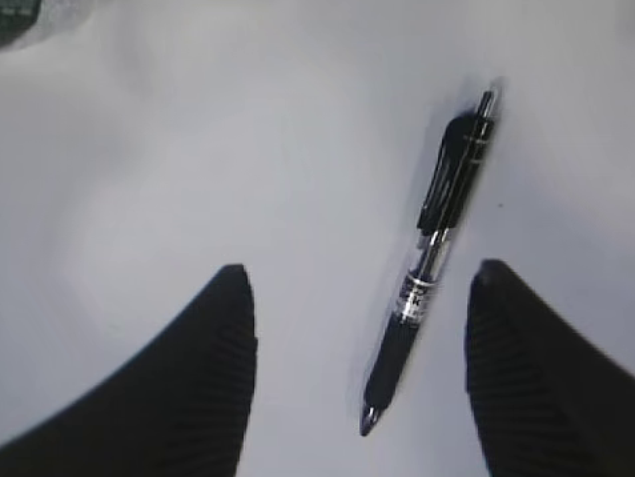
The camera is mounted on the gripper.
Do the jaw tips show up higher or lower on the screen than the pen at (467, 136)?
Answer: Lower
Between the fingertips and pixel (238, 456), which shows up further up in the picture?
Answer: The fingertips
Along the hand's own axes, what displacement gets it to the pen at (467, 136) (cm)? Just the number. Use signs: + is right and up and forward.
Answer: (+4.2, -2.1, +11.2)
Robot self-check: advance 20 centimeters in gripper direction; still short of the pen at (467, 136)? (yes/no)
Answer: No
